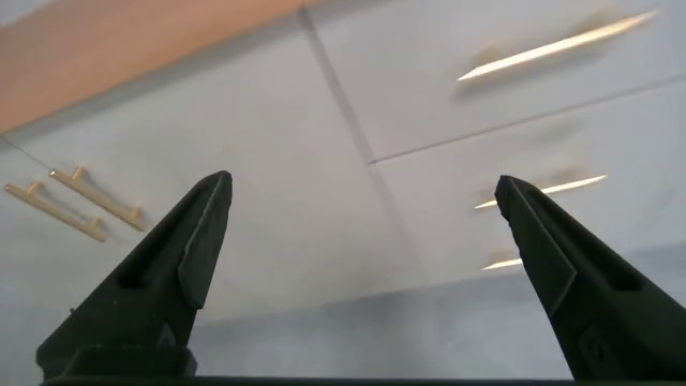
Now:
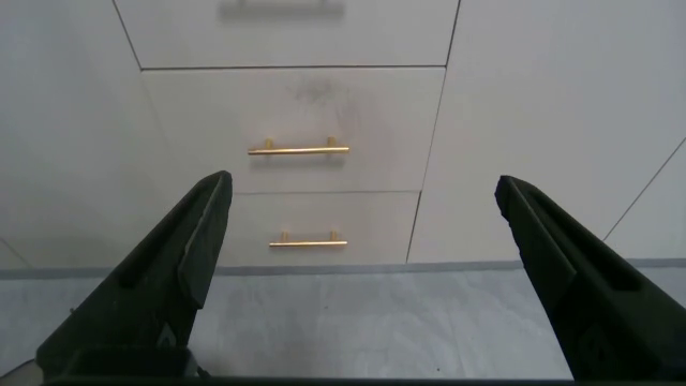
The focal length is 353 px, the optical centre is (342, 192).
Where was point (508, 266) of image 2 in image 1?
out of view
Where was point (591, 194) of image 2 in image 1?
out of view
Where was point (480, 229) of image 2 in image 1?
out of view
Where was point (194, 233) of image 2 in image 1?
on the gripper
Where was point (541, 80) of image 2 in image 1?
out of view
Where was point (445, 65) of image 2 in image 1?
out of view
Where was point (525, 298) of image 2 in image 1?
out of view
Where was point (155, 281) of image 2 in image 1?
on the gripper
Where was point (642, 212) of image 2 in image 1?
out of view
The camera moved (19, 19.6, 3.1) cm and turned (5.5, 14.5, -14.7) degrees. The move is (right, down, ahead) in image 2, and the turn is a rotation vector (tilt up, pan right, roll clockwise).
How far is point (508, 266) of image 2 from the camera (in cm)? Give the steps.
Same point in image 1: out of view, so can't triangulate
Depth by eye: about 82.2 cm
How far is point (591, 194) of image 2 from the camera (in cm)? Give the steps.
Same point in image 1: out of view, so can't triangulate
Depth by eye: about 62.7 cm
